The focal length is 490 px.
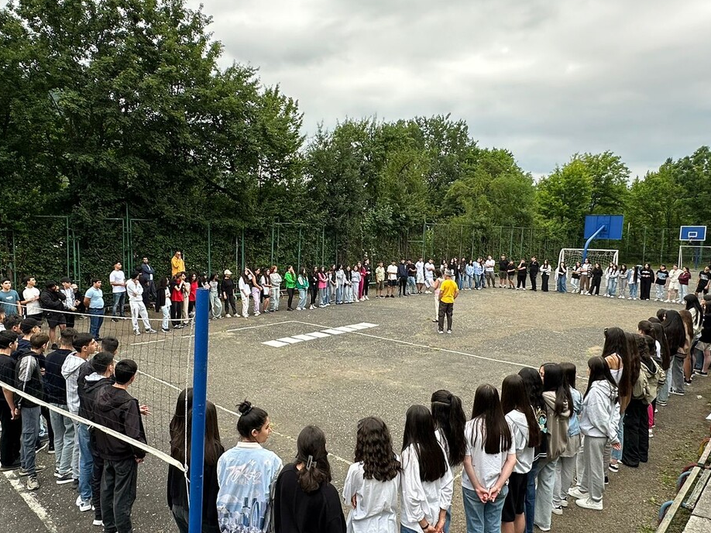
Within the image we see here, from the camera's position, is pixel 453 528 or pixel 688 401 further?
pixel 688 401

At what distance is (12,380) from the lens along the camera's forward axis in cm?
543

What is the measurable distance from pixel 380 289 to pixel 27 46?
16.0 meters

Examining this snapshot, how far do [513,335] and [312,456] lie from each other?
40.4ft

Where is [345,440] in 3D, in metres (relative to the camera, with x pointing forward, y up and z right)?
(6.64, -2.40, -0.15)

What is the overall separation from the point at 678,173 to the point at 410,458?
194 ft

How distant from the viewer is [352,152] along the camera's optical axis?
23699 millimetres

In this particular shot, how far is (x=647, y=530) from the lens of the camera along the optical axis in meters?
4.74

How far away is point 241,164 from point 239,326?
7.37m

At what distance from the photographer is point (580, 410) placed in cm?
469

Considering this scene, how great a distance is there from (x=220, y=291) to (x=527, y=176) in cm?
4279

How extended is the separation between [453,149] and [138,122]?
167 feet

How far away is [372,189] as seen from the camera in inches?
1154

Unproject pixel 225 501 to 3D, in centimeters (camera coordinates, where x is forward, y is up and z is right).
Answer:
(315, -155, -86)

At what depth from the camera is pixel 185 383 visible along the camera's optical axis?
911cm

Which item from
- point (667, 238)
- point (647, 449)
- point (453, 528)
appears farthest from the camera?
point (667, 238)

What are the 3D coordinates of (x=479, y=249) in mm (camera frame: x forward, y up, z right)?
(31450, 1076, 7893)

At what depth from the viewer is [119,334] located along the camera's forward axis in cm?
1362

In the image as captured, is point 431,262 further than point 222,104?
Yes

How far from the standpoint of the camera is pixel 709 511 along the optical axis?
4.38 meters

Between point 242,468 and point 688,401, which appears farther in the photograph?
point 688,401

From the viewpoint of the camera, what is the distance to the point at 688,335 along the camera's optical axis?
29.3ft

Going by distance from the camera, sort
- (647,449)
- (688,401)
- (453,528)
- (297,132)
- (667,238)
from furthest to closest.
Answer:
(667,238) > (297,132) > (688,401) > (647,449) > (453,528)
